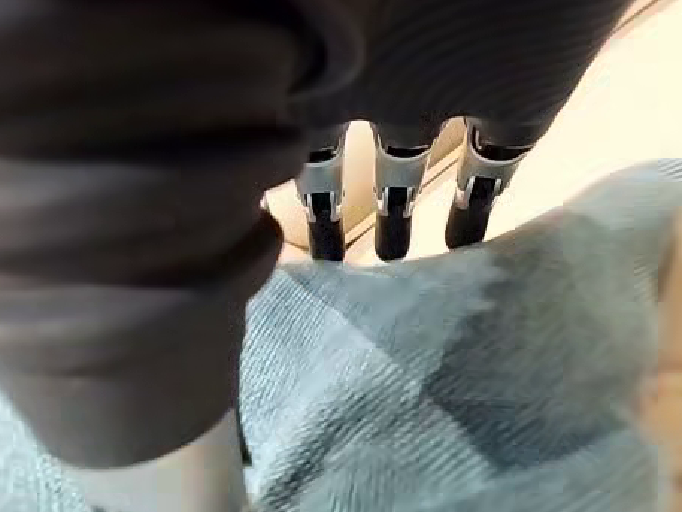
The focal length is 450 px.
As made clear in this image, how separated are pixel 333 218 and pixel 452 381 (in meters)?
0.064

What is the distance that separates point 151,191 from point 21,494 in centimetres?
10.5

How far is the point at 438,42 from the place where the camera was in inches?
2.62

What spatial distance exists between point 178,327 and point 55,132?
0.079 feet

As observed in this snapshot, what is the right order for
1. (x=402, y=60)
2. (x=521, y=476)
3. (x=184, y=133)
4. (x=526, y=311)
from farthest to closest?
(x=526, y=311), (x=521, y=476), (x=402, y=60), (x=184, y=133)

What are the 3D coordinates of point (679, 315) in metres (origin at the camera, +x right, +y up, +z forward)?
(0.098, -0.017, 0.124)

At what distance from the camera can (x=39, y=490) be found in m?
0.106

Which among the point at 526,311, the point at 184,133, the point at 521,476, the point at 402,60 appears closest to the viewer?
the point at 184,133

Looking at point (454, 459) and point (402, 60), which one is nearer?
point (402, 60)

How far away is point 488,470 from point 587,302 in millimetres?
62

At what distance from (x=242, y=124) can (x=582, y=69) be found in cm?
6.2

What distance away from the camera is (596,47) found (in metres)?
0.074

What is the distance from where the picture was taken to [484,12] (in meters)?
0.063

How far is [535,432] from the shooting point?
10.8 centimetres

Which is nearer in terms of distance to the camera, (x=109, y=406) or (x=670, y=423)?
(x=109, y=406)

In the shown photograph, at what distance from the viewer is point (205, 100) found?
0.048 m

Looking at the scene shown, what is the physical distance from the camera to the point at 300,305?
0.431 ft

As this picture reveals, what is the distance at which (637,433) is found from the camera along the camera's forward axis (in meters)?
0.110

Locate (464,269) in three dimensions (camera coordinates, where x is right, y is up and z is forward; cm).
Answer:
(3.9, -0.4, 13.9)

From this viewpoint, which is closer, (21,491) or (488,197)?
(21,491)

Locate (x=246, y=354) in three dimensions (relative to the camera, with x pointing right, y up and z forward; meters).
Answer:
(-0.026, -0.028, 0.124)

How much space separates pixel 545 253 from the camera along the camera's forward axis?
0.143m

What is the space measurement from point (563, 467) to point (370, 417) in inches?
1.91
